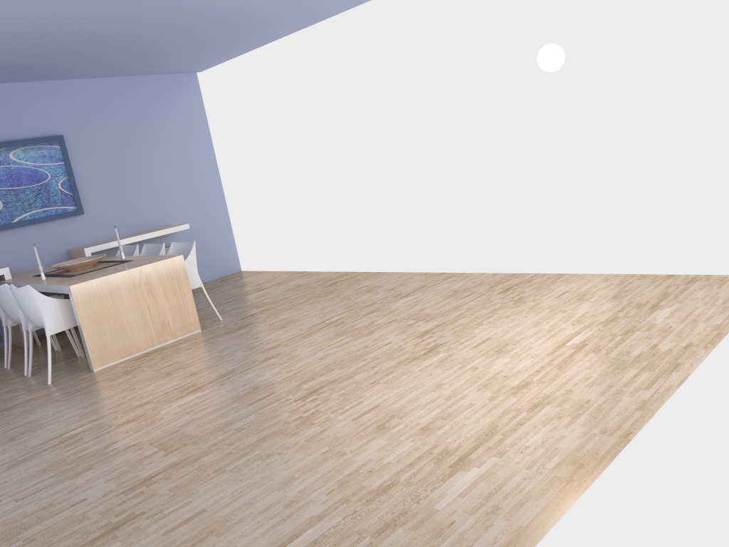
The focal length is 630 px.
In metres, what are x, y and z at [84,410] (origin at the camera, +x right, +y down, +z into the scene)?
(-1.85, 0.91, 4.17)

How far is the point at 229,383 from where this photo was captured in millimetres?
4168

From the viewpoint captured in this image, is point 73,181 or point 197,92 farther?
point 197,92

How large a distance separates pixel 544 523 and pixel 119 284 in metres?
4.11

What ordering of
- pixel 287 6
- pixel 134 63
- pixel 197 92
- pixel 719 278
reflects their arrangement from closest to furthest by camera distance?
pixel 719 278 < pixel 287 6 < pixel 134 63 < pixel 197 92

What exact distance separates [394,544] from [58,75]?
6.51 metres

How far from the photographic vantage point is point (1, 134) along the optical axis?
668 centimetres

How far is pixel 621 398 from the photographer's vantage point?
2.93 m

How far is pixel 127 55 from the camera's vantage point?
649cm

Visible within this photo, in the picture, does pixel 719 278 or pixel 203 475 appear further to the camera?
pixel 719 278

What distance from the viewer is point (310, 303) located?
602cm

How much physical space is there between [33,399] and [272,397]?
2.07m

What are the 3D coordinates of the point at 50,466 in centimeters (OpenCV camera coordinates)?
(-168, 103, 338)

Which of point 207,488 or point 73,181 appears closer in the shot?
point 207,488

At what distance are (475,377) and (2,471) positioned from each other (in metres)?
2.63

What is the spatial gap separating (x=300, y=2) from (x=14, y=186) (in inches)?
143

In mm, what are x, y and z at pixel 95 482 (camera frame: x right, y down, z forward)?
(-1317, 1021, 3085)

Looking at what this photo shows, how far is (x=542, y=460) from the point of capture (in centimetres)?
253

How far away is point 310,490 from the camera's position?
2635mm

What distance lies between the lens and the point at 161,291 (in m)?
5.46

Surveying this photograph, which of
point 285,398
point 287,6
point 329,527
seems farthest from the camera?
point 287,6

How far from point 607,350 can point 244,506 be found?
214 centimetres

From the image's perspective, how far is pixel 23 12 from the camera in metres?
4.45
